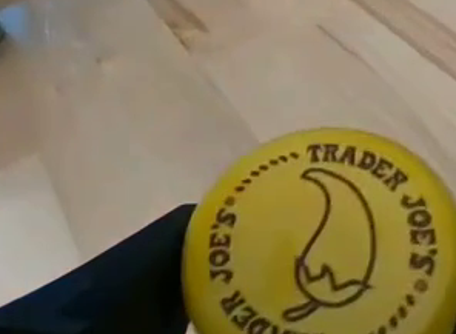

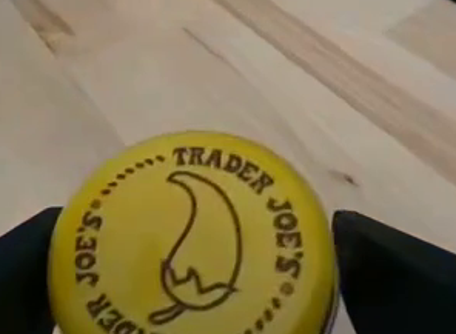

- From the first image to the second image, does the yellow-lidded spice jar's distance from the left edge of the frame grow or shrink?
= shrink
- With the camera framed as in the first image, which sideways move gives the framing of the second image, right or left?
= right
